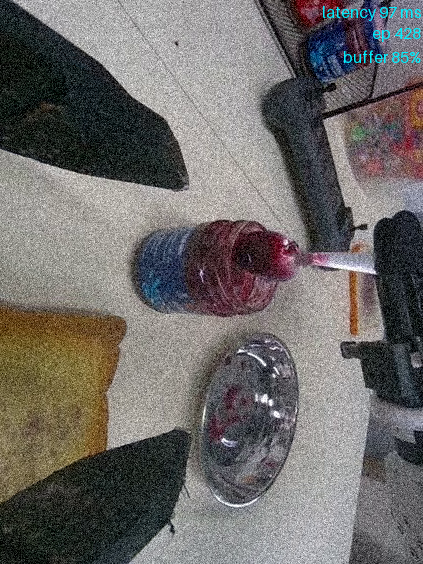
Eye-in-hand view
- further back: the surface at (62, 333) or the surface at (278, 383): surface at (278, 383)
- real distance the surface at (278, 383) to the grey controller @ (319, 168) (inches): 8.9
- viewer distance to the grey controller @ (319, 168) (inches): 14.4
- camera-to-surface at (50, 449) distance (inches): 6.6
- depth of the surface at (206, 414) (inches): 10.1
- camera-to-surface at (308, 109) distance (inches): 13.8
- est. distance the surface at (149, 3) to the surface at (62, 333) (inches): 9.3
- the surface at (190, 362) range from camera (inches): 10.6
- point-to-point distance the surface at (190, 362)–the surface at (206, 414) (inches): 1.5
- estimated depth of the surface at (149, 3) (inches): 9.6
